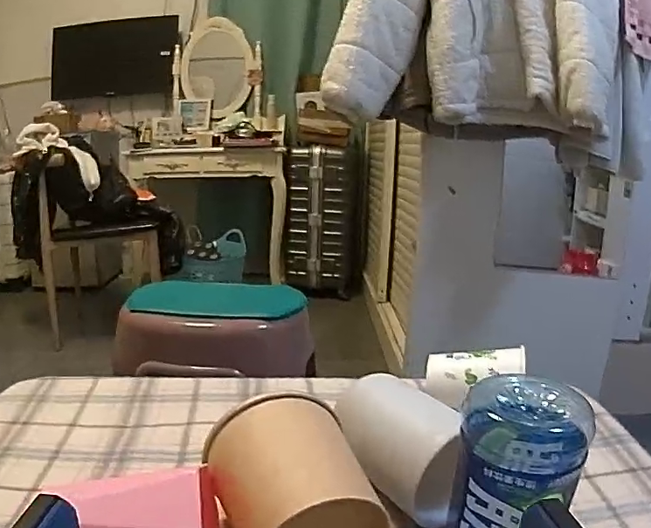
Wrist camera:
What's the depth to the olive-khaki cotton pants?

The camera can't see the olive-khaki cotton pants from here.

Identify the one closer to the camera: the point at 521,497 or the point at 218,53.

the point at 521,497

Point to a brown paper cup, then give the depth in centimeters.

301,495, 23.1 centimetres

